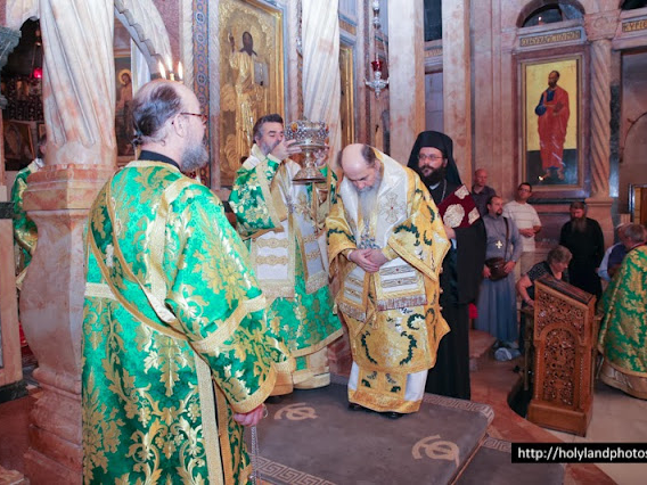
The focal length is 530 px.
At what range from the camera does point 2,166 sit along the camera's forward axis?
13.9 ft

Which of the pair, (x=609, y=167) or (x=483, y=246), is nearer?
(x=483, y=246)

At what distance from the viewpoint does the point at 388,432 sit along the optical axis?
9.79 ft

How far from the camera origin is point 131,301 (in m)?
1.67

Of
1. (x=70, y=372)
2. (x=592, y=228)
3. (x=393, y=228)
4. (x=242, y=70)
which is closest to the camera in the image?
(x=70, y=372)

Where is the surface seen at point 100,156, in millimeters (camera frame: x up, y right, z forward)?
(410, -1060, 2549)

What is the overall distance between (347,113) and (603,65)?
544 cm

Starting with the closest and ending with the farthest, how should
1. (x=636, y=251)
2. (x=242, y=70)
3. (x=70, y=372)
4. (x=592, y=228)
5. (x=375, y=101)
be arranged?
(x=70, y=372), (x=636, y=251), (x=242, y=70), (x=592, y=228), (x=375, y=101)

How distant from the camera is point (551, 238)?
11.1m

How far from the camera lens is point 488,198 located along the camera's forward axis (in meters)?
7.21

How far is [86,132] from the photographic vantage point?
2.52 meters

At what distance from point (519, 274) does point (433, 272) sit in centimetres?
723

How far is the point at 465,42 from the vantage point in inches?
256

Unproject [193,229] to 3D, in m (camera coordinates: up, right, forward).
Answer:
(0.04, -0.39, 1.61)

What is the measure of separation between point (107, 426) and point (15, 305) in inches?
116

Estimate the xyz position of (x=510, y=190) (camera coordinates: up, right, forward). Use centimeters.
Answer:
(111, 400, 1133)

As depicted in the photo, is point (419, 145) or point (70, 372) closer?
point (70, 372)

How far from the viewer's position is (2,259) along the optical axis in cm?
403

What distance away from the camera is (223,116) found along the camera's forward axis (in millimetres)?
6263

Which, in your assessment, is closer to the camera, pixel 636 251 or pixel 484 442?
pixel 484 442

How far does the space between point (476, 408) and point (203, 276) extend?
229cm

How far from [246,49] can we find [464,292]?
4.46 metres

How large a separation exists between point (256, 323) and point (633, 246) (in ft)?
15.8
